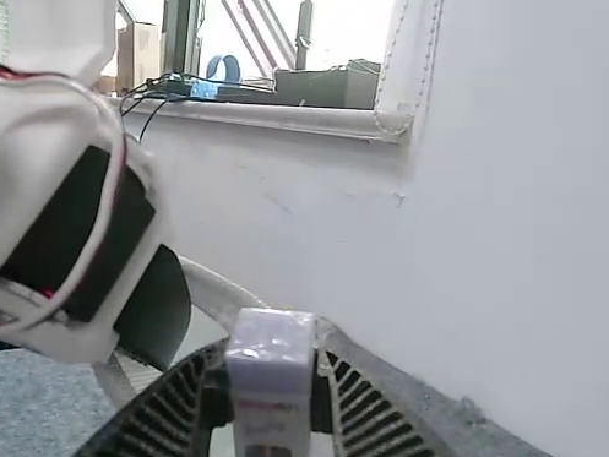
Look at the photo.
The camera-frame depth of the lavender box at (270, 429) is 4.9 in.
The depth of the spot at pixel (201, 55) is 57.8 in.
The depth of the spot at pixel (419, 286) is 23.2 in.
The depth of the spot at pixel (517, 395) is 19.4 in.
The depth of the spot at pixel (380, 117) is 24.6 in.
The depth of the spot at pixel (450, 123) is 22.3 in.
